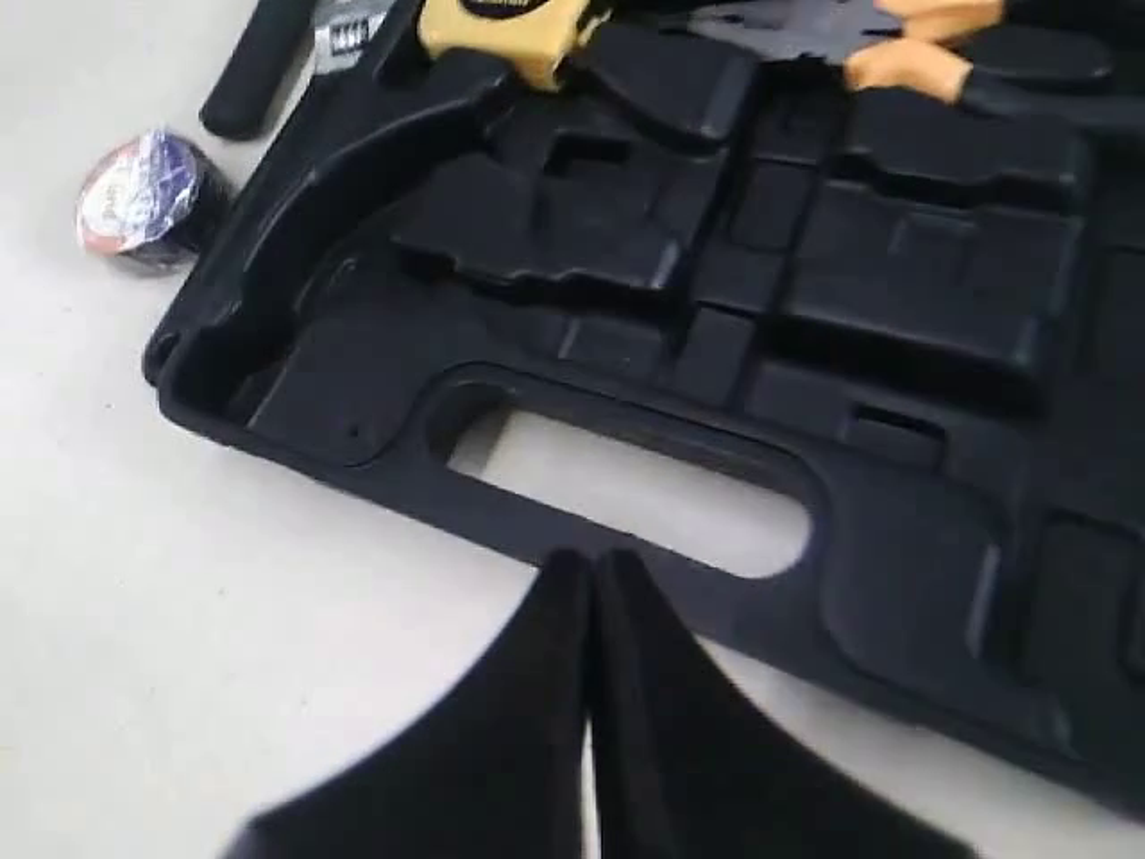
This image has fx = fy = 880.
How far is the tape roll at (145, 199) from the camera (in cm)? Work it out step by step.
Real size ≈ 4.9 cm
Edges: (124, 260), (185, 138)
Apparent size = √((185 - 124)² + (260 - 138)²) = 136 px
Distance from the camera = focal length · real size / apparent size = 880 · 4.9 / 136 = 31.7 cm
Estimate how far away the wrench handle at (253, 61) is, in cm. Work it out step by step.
Real size ≈ 2.4 cm
Edges: (233, 51), (285, 78)
Apparent size = √((285 - 233)² + (78 - 51)²) = 59 px
Distance from the camera = focal length · real size / apparent size = 880 · 2.4 / 59 = 35.8 cm
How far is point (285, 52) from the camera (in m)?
0.340
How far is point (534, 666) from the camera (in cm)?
8.4
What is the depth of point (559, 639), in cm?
9.0
